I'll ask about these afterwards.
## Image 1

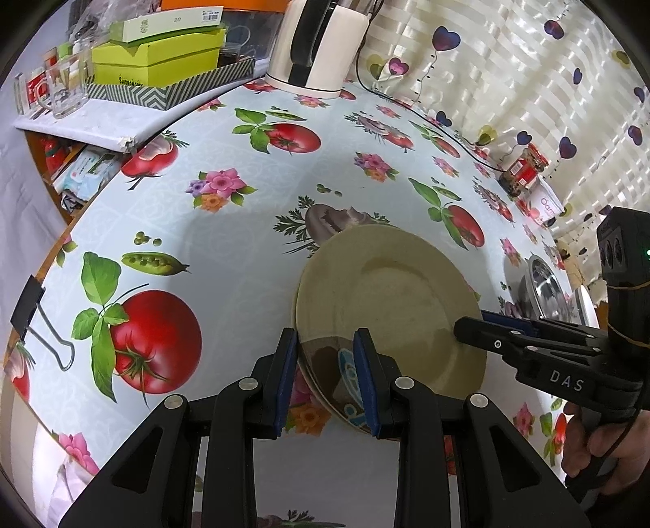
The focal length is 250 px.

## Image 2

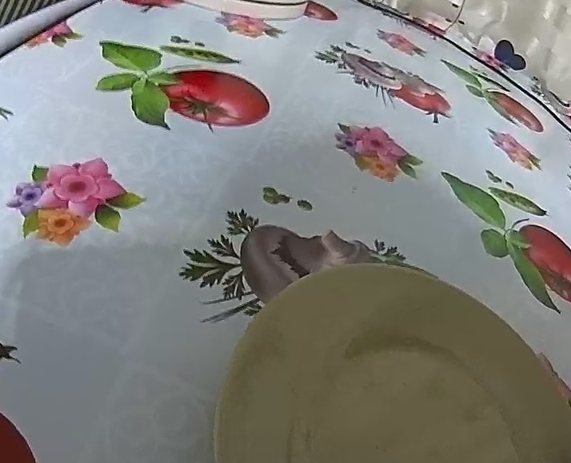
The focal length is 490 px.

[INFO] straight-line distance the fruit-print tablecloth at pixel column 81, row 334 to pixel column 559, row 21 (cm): 62.1
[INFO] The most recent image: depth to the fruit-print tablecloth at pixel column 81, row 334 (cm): 16.4
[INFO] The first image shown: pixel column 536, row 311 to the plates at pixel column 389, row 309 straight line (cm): 21.6
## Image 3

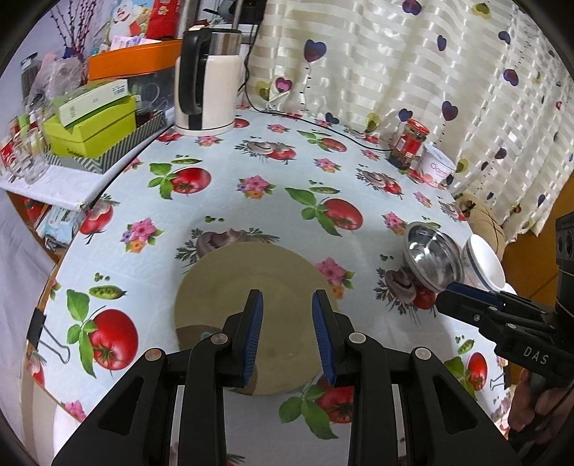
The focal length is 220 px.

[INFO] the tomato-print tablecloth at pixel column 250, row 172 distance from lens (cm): 35.0
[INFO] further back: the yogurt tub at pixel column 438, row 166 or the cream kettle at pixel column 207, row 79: yogurt tub
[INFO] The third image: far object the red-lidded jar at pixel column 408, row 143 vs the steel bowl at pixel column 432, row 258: red-lidded jar
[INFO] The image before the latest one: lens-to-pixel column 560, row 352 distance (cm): 23.9
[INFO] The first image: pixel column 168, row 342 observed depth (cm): 12.8
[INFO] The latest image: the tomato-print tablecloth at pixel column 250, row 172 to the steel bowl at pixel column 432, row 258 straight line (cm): 33.8
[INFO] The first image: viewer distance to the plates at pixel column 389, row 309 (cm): 15.5
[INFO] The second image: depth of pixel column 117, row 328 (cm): 17.0
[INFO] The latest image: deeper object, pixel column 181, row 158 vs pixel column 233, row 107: pixel column 233, row 107
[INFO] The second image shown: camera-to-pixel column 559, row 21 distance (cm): 50.9
